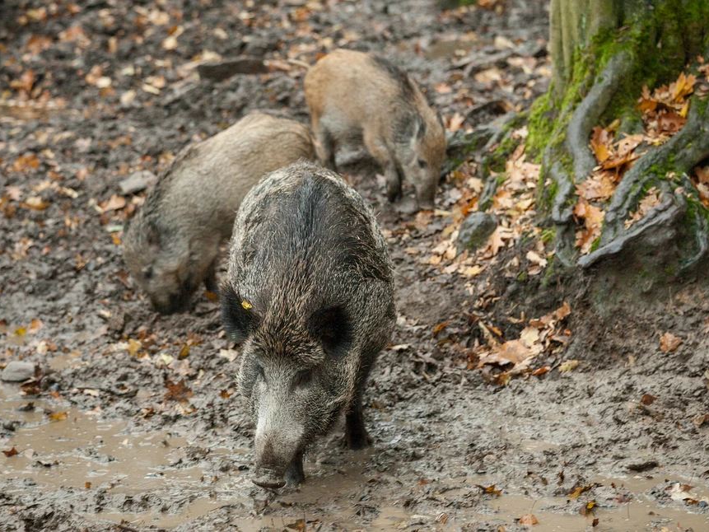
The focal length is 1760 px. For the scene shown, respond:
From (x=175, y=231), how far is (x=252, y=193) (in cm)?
393

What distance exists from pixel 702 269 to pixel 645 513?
2984 mm

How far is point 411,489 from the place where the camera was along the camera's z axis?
28.4 feet

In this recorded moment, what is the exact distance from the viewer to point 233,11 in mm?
25958

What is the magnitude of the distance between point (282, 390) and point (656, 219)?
2.79m

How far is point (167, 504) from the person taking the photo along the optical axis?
29.1ft

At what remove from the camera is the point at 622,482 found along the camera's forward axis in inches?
316

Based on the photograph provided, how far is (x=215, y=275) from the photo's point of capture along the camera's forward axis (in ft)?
51.1

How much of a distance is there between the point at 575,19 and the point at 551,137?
86 cm

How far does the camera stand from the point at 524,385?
34.3ft

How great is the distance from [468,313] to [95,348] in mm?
3189

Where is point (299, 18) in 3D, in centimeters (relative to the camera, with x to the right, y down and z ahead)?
(-79, -352, 2512)

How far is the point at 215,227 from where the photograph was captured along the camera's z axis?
15.2 m

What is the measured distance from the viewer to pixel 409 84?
17.7 m

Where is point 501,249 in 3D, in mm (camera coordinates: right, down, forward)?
(1034, -113, 12452)

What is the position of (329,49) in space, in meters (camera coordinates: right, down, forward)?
(-0.32, -2.82, 23.03)

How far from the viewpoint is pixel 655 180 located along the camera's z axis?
10.6 meters

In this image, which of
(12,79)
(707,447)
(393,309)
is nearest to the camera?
(707,447)

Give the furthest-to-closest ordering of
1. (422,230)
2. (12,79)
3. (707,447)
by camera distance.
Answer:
(12,79) > (422,230) > (707,447)

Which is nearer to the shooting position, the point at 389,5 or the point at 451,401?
the point at 451,401

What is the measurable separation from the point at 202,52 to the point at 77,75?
1.76 meters

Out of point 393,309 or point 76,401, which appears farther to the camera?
point 76,401
